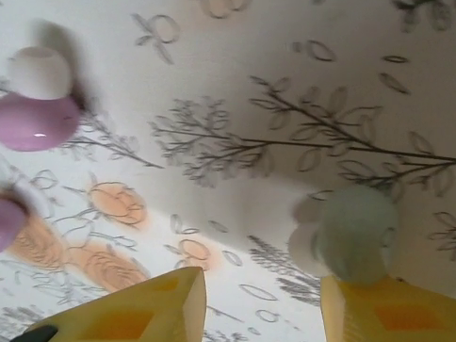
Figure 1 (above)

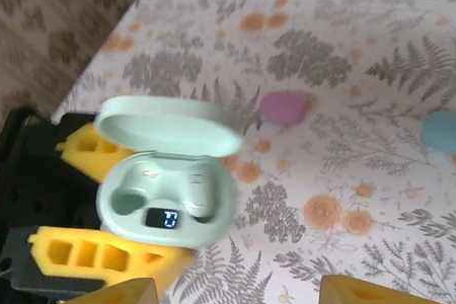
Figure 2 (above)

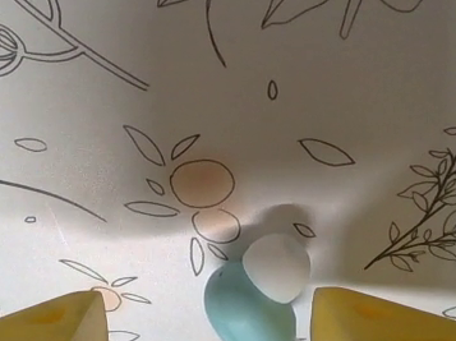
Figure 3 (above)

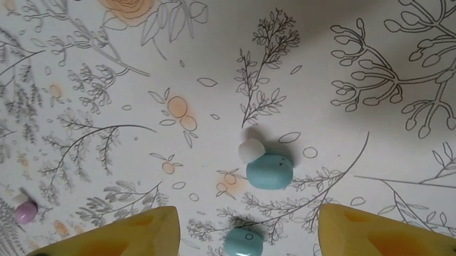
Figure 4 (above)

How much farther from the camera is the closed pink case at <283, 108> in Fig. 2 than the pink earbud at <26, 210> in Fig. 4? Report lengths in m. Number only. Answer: 0.252
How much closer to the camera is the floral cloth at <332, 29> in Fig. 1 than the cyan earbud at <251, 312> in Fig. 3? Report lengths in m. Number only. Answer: 0.031
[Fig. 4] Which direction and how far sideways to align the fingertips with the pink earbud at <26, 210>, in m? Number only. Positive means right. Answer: -0.189
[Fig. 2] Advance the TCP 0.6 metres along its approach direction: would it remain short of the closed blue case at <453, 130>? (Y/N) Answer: N
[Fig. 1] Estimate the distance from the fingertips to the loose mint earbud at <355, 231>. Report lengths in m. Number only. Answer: 0.032
